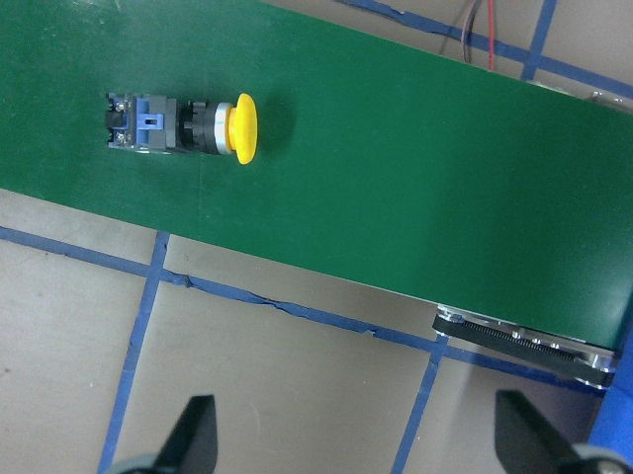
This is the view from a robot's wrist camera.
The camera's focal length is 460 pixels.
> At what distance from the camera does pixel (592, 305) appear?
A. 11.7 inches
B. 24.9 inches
A
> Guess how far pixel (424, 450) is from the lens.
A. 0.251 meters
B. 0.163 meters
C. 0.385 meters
C
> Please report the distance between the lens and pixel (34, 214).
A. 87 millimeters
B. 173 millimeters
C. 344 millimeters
C
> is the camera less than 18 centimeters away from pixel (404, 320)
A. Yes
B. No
B
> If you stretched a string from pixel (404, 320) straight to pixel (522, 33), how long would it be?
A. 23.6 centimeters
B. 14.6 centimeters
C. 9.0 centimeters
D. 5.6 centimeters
A
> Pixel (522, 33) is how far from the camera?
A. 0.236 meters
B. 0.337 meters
B
